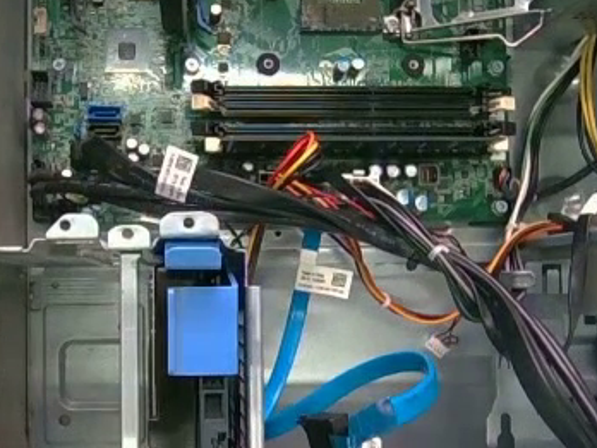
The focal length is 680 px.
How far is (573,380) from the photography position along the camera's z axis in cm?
26.4

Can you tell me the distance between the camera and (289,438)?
1.162 feet

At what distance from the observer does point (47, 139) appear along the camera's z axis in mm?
329

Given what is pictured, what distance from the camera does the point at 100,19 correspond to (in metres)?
0.34

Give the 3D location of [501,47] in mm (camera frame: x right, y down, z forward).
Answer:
(103, -90, 372)

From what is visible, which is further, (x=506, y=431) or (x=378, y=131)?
(x=378, y=131)

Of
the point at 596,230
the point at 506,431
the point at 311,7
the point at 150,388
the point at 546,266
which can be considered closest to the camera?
the point at 150,388

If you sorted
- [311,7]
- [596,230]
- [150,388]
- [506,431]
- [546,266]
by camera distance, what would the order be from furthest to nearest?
1. [311,7]
2. [546,266]
3. [506,431]
4. [596,230]
5. [150,388]

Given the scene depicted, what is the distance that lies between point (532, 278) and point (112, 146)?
20.1 cm

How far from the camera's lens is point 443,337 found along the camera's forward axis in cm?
36.6

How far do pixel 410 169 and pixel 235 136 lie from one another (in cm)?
8.9

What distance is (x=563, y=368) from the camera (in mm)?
268

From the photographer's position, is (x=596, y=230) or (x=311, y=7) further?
(x=311, y=7)

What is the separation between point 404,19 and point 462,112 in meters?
0.06

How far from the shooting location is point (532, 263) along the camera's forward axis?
34.4 centimetres

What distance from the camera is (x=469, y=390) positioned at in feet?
1.22

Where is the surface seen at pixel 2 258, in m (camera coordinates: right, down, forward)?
(-0.092, 0.010, 0.202)

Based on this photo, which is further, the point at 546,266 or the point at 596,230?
the point at 546,266

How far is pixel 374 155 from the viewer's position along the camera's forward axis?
351 mm

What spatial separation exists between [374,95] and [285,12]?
0.06 meters

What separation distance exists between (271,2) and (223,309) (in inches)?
8.23

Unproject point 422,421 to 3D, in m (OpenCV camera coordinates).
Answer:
(0.065, 0.105, 0.367)

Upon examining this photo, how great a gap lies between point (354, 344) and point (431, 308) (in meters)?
0.04
